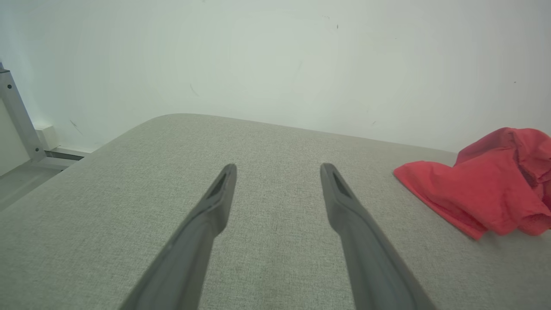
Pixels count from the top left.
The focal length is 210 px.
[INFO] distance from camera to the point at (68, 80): 66.1 centimeters
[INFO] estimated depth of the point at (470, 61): 56.7 centimeters
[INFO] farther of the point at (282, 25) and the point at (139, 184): the point at (282, 25)
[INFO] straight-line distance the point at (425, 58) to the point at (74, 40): 105.8 centimeters
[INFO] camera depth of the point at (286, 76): 62.3 centimeters
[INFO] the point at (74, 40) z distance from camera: 60.2 centimeters
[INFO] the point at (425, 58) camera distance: 57.3 centimeters
